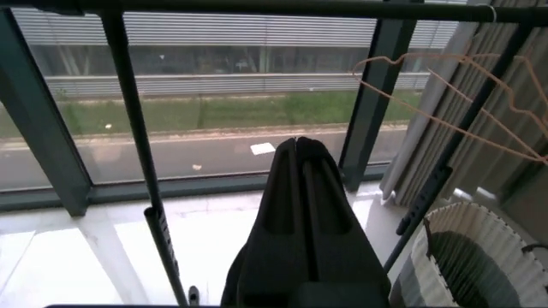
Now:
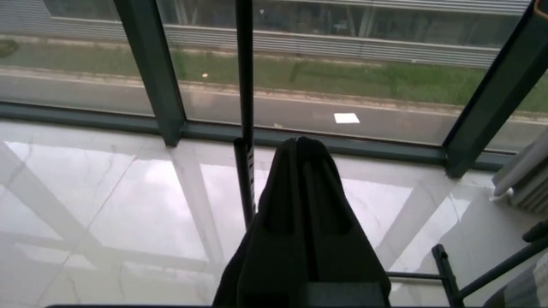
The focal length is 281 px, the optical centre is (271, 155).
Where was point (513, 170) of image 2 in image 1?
[391, 175]
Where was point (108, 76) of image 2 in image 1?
out of view
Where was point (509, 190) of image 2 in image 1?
[392, 192]
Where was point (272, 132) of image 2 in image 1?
[189, 181]
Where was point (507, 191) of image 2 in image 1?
[391, 194]
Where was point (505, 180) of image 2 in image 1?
[388, 185]
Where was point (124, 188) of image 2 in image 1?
[22, 282]
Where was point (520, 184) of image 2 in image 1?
[397, 186]
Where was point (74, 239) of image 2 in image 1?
out of view
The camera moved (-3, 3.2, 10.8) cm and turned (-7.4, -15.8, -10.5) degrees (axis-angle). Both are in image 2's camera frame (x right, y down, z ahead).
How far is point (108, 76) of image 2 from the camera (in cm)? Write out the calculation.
Same point in image 1: out of view, so can't triangulate
Depth ≈ 144.3 cm
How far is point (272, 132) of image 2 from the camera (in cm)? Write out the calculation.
Same point in image 1: (189, 181)
Lens distortion: small
Without the rotation = (189, 181) rotated by (7.4, 15.8, 10.5) degrees = (269, 136)
Parallax in y = 136 - 132 = 4 px, too small to triangulate
Depth ≈ 157.0 cm
